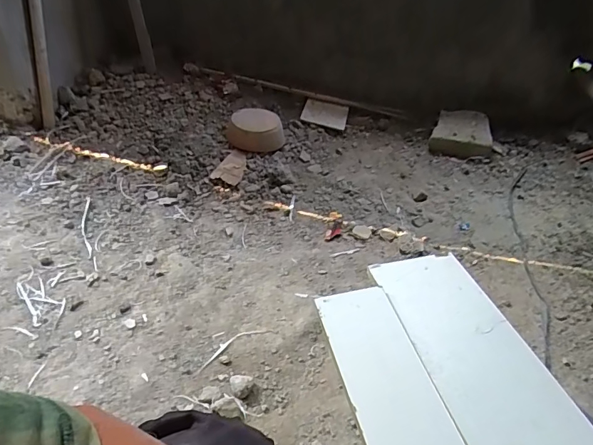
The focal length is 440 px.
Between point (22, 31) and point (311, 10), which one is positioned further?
point (311, 10)

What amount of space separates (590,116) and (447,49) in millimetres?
561

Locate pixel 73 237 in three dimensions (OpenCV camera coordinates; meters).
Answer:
(-0.555, 0.036, 1.083)

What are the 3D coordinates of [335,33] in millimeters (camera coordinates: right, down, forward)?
(142, -689, 1594)

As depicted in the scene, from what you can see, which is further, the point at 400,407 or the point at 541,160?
the point at 541,160

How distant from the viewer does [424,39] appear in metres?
1.618

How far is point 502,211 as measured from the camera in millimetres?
1319

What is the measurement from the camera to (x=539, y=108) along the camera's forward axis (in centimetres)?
162.5

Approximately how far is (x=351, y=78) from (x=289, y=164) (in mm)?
551

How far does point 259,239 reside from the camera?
114.8cm

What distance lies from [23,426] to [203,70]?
157.2 cm

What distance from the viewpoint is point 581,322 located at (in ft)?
3.320

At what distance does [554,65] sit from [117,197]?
1.537 m

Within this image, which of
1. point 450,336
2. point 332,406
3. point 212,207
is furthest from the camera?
point 212,207

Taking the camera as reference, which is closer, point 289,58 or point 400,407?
point 400,407

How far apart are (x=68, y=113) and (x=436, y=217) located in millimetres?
1166

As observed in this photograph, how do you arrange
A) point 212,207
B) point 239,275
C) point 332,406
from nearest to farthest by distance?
point 332,406 → point 239,275 → point 212,207

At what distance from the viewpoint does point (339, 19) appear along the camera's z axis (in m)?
1.554

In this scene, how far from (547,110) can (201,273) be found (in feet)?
4.601

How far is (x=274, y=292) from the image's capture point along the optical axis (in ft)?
3.345

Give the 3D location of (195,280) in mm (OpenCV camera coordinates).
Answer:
(-235, 135, 1016)

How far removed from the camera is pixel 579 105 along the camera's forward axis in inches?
61.67

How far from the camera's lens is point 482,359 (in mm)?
520
